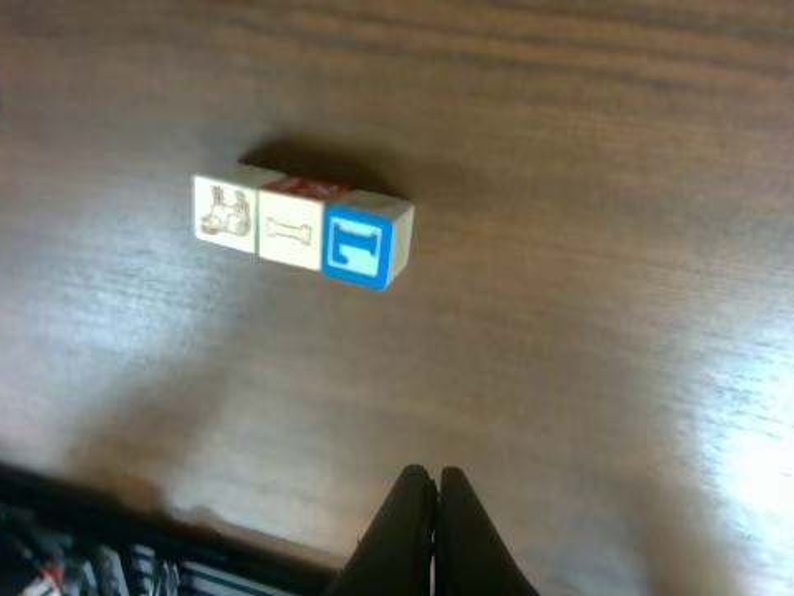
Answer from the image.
Tell me how wide the blue-sided block at pixel (356, 259) is. Reply in plain English.
Answer:
The physical width of the blue-sided block at pixel (356, 259) comes out to 2.9 cm.
Camera-to-blue-sided block at pixel (356, 259) range? Reply in plain English.
Answer:
Measured from the camera, the blue-sided block at pixel (356, 259) is 22.1 cm away.
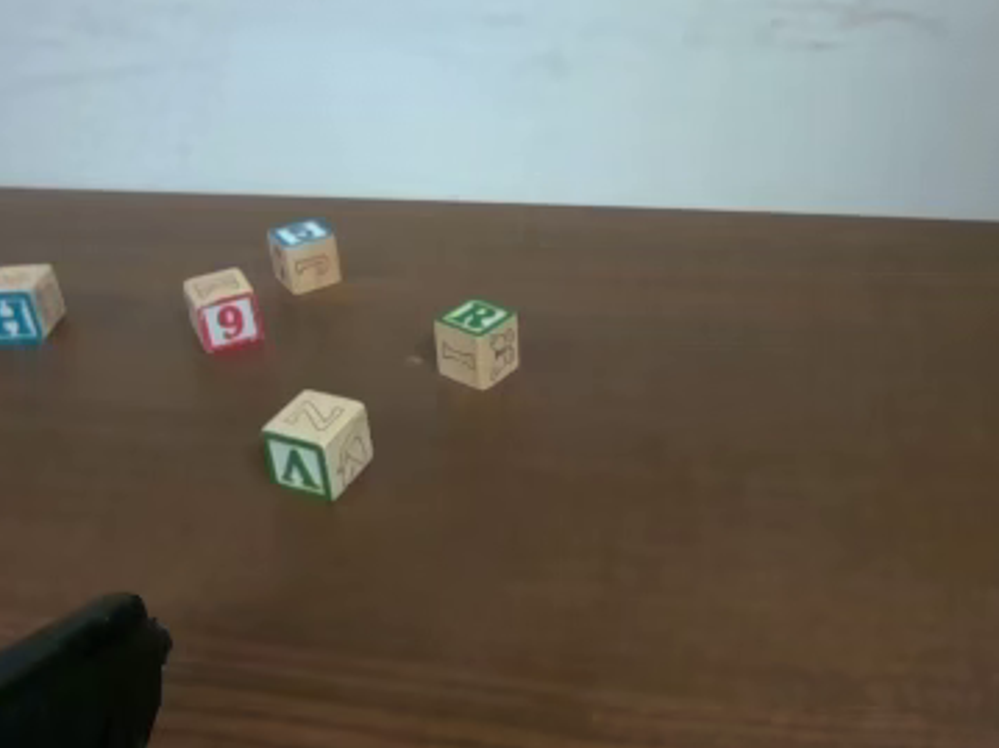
Tell me how wide the pale tan block at pixel (318, 432) is. Reply in plain English.
Answer:
The physical width of the pale tan block at pixel (318, 432) comes out to 4.5 cm.
Camera-to-pale tan block at pixel (318, 432) range? Reply in plain English.
Answer:
Measured from the camera, the pale tan block at pixel (318, 432) is 35.8 cm away.
